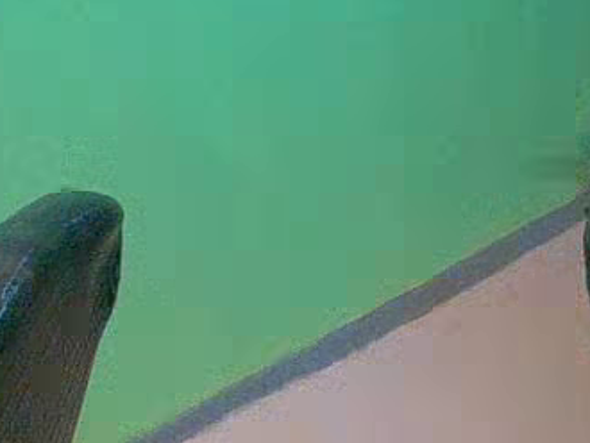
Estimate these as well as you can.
### Find the depth of the spot at pixel [283, 149]. Use cm. Round it. Digits only.
37

### Is the spot at pixel [304, 66] out past 30 centimeters from the camera? Return a boolean.
true

### How far off is the spot at pixel [29, 0] from whoever took this picture? Use cm. Round it. Digits only.
28

### Camera-wise, the spot at pixel [415, 36] or the spot at pixel [265, 0], which is closer?
spot at pixel [265, 0]

### How far away does the spot at pixel [285, 211] sit from the point where this was shot? Use cm. Round it. Digits only.
38

